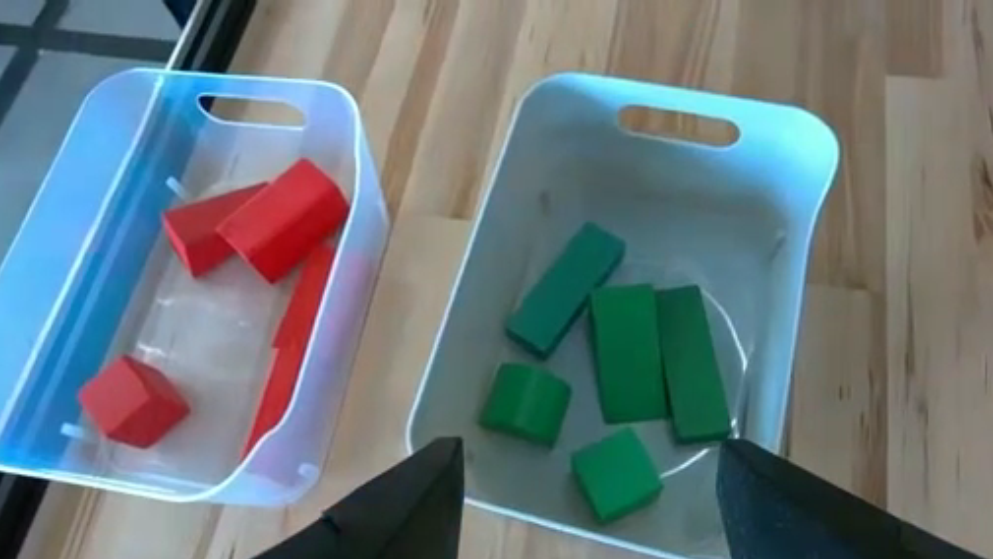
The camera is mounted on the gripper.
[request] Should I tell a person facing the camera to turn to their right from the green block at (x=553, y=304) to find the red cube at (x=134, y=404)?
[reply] yes
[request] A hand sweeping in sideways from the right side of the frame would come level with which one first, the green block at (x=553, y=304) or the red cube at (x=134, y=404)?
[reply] the green block
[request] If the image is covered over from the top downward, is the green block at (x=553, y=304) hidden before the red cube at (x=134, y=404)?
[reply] yes
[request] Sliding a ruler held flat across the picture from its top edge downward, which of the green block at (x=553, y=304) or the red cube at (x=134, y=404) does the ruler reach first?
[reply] the green block
